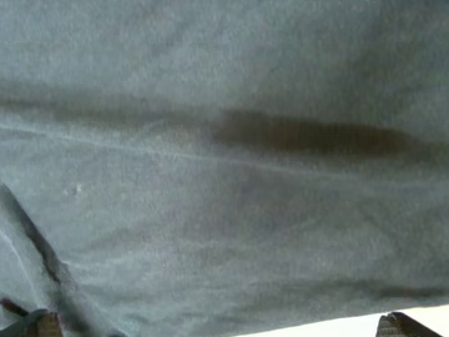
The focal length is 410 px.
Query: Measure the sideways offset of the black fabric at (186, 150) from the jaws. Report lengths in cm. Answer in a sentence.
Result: The lateral shift required before the jaws line up with the black fabric at (186, 150) is 1.5 cm to the left.
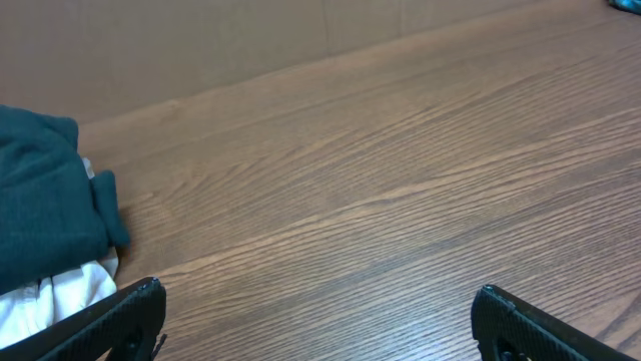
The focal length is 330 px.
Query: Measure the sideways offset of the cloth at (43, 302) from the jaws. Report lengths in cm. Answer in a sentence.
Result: The lateral shift required before the jaws line up with the cloth at (43, 302) is 20.3 cm to the left.
